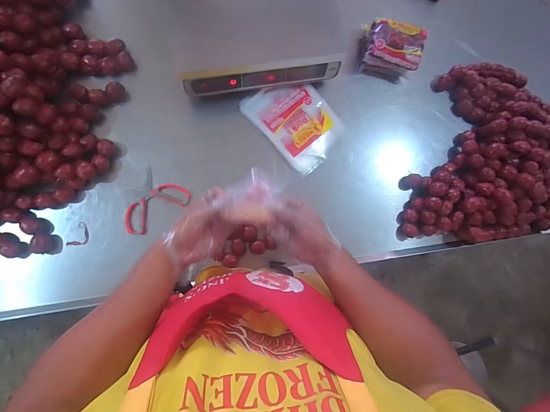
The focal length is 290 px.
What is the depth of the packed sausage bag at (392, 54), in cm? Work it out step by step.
Edges: (359, 41), (421, 59)
Actual span parallel to the image plane ≈ 15.6 cm
Span in pixels = sqrt((421 - 359)^2 + (59 - 41)^2) = 65 px
Distance = focal length * actual span / span in pixels = 290 * 15.6 / 65 = 69.6 cm
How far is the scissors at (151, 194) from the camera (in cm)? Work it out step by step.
Edges: (169, 183), (139, 235)
Actual span parallel to the image plane ≈ 13.0 cm
Span in pixels = sqrt((169 - 139)^2 + (235 - 183)^2) = 60 px
Distance = focal length * actual span / span in pixels = 290 * 13.0 / 60 = 62.8 cm
